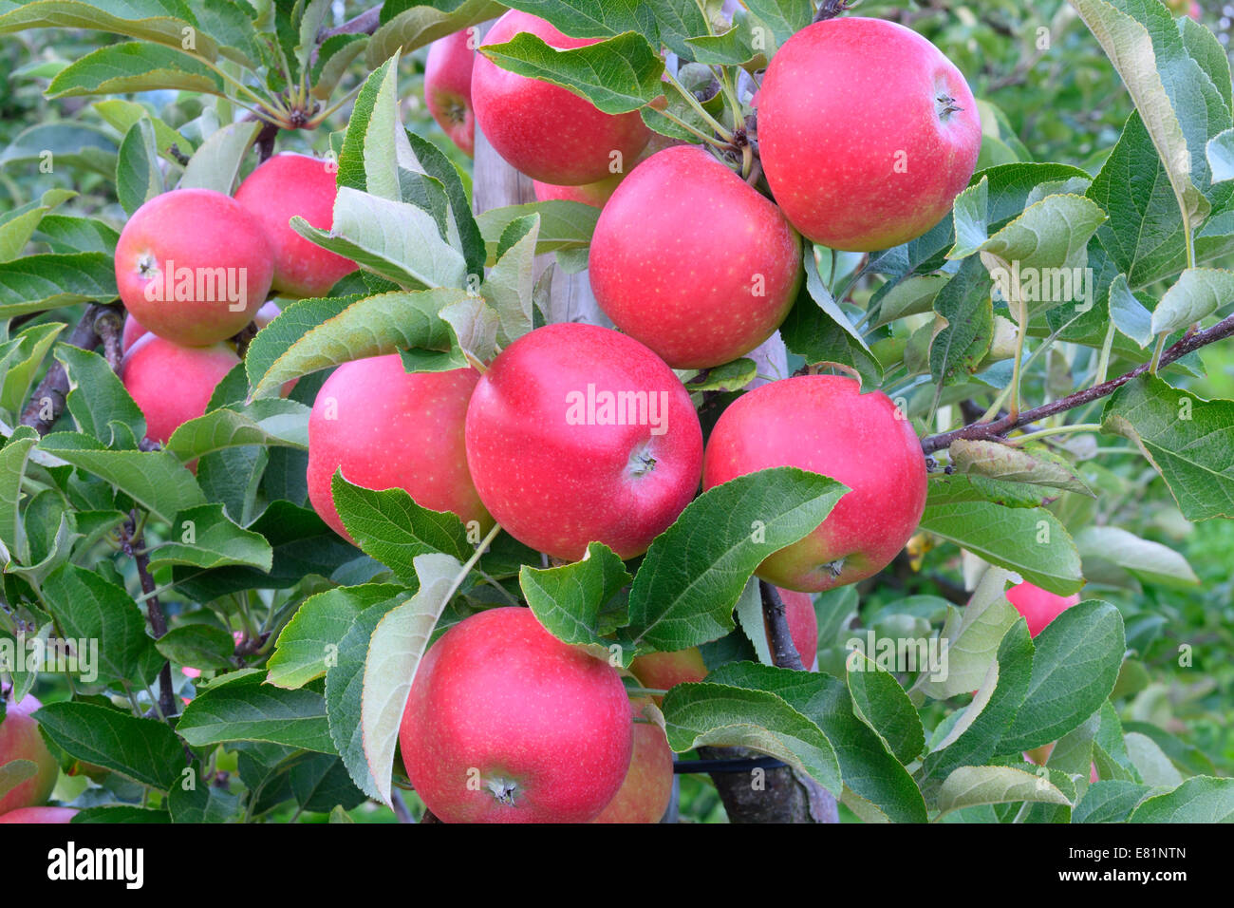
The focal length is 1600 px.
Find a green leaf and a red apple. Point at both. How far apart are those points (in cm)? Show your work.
Green leaf: at (400, 661), depth ≈ 52.6 cm
Red apple: at (583, 441), depth ≈ 53.1 cm
Difference in the image plane ≈ 9.4 cm
Depth difference = 53.1 - 52.6 = 0.5 cm
Total distance = √(difference in the image plane² + depth difference²) = √(9.4² + 0.5²) = 9.4 cm
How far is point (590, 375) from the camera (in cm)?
53.2
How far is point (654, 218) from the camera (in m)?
0.564
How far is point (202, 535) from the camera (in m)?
0.687
